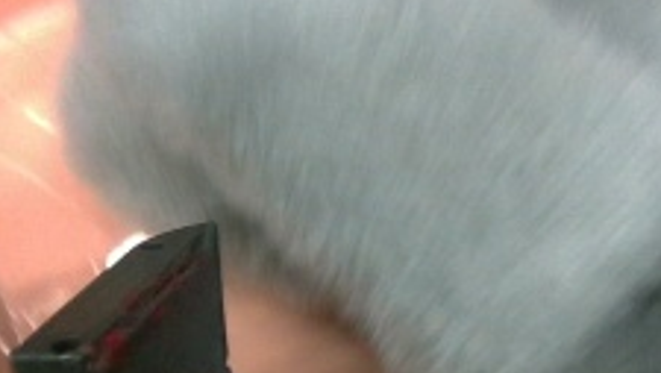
Which is the closer of the two, the spot at pixel 74,227 or the spot at pixel 301,171? Format: JSON
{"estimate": "spot at pixel 301,171"}
What's the range from the camera to the spot at pixel 318,342, in centimetres? Format: JSON
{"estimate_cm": 15.6}
How much more depth does the spot at pixel 39,262 have than the spot at pixel 497,63, in centimetres? Format: JSON
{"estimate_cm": 6.4}
How far does the spot at pixel 210,13 lie from the point of view of this shot, in centimetres? Format: JSON
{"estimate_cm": 10.5}
How far back from the lens is the spot at pixel 10,251, in centimetres? Format: JSON
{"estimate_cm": 16.9}
Any idea how far the spot at pixel 39,262 is from the spot at pixel 74,227, in centimetres? Format: JSON
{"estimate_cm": 1.2}
